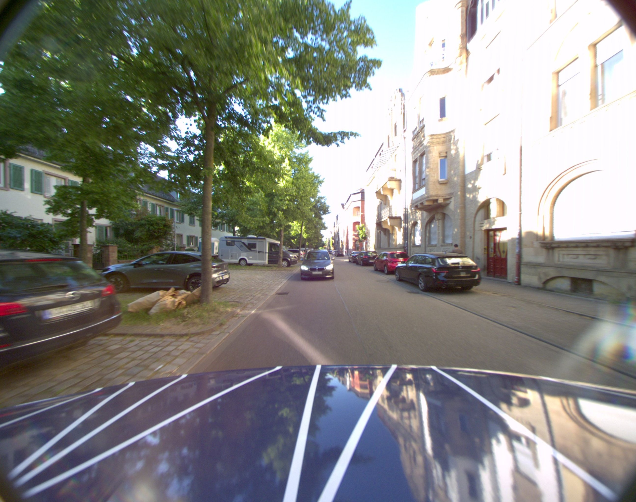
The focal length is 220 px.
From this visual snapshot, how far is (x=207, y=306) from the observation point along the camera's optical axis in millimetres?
5321

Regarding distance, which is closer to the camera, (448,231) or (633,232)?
(633,232)

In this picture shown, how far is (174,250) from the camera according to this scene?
19.2 meters

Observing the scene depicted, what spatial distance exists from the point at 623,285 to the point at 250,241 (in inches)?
765

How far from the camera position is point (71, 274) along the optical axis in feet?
10.2

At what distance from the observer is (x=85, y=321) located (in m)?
2.94

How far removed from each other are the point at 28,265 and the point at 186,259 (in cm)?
442

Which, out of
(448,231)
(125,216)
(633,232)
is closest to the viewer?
(633,232)

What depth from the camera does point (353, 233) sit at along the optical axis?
175 feet

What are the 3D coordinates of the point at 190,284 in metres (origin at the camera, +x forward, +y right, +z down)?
(7.35, -4.25, 1.01)

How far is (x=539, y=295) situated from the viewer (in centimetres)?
732

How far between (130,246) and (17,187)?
5.61 metres

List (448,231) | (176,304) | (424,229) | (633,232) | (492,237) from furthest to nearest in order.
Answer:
1. (424,229)
2. (448,231)
3. (492,237)
4. (633,232)
5. (176,304)

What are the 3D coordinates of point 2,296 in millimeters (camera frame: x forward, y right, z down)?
(2392, -3398, 458)

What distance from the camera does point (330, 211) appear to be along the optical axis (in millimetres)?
29344

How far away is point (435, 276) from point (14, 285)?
9.02 meters

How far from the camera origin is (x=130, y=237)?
57.9ft

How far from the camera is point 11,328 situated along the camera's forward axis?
2.27 m

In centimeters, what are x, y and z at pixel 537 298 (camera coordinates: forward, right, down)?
(703, 687, 141)

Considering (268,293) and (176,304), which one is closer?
(176,304)

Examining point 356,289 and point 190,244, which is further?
point 190,244

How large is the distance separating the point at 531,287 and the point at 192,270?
12.2 meters

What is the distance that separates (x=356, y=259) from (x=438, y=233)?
1239cm
